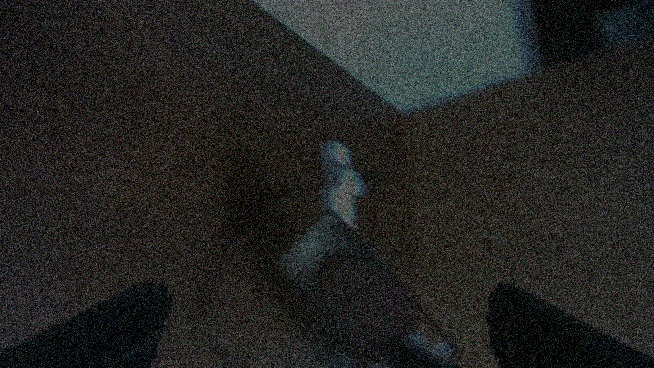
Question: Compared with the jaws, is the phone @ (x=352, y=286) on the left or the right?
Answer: Right, I think.

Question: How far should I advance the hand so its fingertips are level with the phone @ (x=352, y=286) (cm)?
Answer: Roughly 15.2 cm ahead of the tips.

